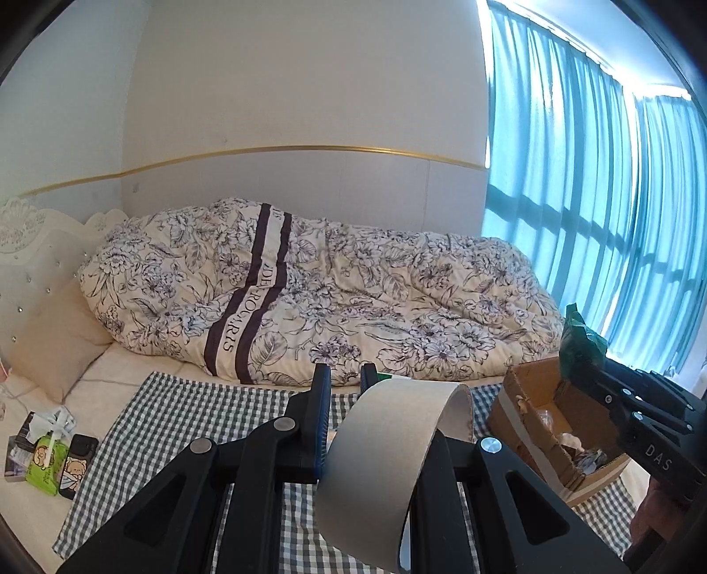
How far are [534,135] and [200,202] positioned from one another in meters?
1.843

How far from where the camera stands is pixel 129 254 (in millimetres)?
651

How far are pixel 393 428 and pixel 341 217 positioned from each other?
3.992 ft

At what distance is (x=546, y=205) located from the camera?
46.71 inches

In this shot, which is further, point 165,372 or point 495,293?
point 495,293

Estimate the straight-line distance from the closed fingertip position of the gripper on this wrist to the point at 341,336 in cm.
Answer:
51.7

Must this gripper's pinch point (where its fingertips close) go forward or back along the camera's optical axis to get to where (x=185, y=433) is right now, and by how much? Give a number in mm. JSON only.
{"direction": "forward", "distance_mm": 292}

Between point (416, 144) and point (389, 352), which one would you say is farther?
point (416, 144)

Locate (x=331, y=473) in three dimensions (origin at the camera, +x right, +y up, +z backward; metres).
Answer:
(-0.004, -0.055, -0.076)

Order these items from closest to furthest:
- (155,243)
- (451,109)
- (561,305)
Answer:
(155,243) < (451,109) < (561,305)

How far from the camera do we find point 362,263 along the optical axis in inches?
33.81

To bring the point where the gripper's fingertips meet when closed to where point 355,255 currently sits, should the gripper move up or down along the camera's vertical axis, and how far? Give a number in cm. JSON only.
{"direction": "up", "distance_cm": 19.1}

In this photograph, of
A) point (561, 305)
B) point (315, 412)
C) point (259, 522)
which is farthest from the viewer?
point (561, 305)

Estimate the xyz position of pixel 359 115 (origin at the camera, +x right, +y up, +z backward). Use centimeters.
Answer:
(7.3, 84.9, -101.4)

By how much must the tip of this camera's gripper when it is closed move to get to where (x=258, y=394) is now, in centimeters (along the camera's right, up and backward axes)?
(-18.2, -16.3, -41.6)

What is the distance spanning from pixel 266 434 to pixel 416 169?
4.204 ft

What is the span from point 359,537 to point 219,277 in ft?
2.689

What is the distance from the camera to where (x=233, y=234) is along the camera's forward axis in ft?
2.598

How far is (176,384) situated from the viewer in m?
0.536

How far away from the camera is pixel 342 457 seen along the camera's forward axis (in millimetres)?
77

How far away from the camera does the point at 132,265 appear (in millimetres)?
639

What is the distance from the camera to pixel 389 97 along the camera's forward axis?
38.22 inches

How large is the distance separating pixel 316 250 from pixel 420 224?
571mm

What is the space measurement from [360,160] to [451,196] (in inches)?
18.27

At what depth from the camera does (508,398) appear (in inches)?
15.47

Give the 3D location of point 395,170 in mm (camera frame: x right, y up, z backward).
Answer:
(241, 603, -1120)

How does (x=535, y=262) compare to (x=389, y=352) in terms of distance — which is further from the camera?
(x=535, y=262)
